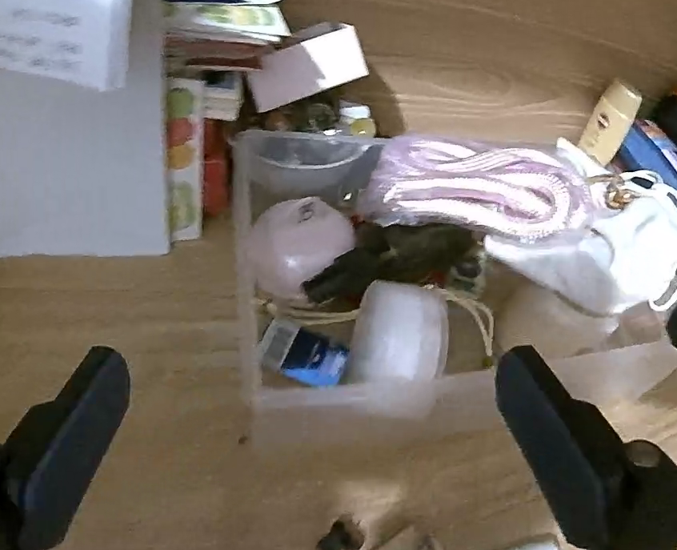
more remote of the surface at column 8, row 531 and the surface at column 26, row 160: surface at column 26, row 160
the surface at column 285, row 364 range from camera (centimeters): 25.1
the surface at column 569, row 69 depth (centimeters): 40.3
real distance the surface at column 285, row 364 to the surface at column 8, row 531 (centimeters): 19.8
